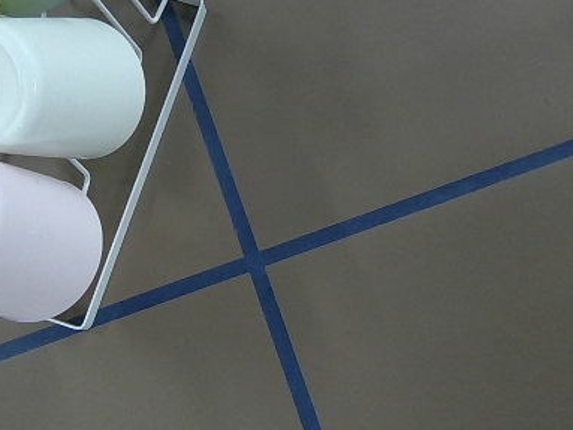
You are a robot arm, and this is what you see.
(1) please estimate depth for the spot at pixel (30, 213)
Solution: About 301 millimeters
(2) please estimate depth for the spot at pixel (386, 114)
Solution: About 449 millimeters
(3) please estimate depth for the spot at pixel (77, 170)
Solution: About 446 millimeters
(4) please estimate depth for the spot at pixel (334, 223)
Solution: About 439 millimeters
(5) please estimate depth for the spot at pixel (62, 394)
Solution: About 427 millimeters
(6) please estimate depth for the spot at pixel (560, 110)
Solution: About 445 millimeters
